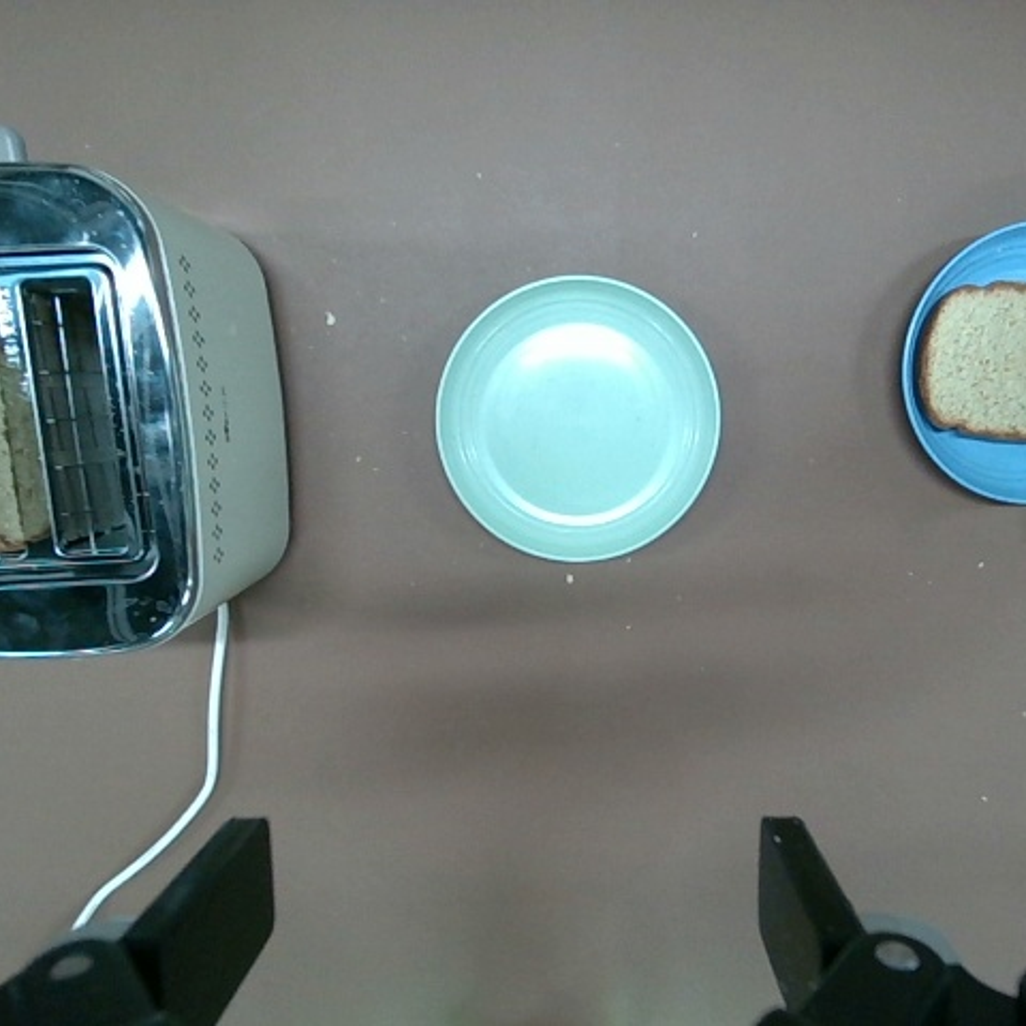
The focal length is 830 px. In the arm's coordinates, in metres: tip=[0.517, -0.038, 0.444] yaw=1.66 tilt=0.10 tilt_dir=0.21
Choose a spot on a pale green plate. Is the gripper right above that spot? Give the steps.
Pale green plate: at (578, 420)
Going straight down, the gripper lands at: (550, 496)
Error right in the picture ≈ 0.021 m
Error up in the picture ≈ 0.055 m
Picture right, in the arm's axes = (cos(yaw), sin(yaw)) = (cos(1.66), sin(1.66)) = (-0.089, 0.996)
Picture up, in the arm's axes = (-sin(yaw), cos(yaw)) = (-0.996, -0.089)
Move = error right × picture right + error up × picture up = 0.021 × (-0.089, 0.996) + 0.055 × (-0.996, -0.089) = (-0.057, 0.016) m
Goal = tip + move = (0.517, -0.038) + (-0.057, 0.016) = (0.460, -0.022) m
Length of the move = √((-0.057)² + 0.016²) = 0.059 m
Lined up (within 0.02 m)? 0.059 ≥ 0.02, so no
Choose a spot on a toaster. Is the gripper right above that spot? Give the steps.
Toaster: at (201, 428)
Going straight down, the gripper lands at: (550, 496)
Error right in the picture ≈ -0.183 m
Error up in the picture ≈ 0.064 m
Picture right, in the arm's axes = (cos(yaw), sin(yaw)) = (cos(1.66), sin(1.66)) = (-0.089, 0.996)
Picture up, in the arm's axes = (-sin(yaw), cos(yaw)) = (-0.996, -0.089)
Move = error right × picture right + error up × picture up = -0.183 × (-0.089, 0.996) + 0.064 × (-0.996, -0.089) = (-0.047, -0.188) m
Goal = tip + move = (0.517, -0.038) + (-0.047, -0.188) = (0.470, -0.226) m
Length of the move = √((-0.047)² + (-0.188)²) = 0.194 m
Lined up (within 0.02 m)? 0.194 ≥ 0.02, so no
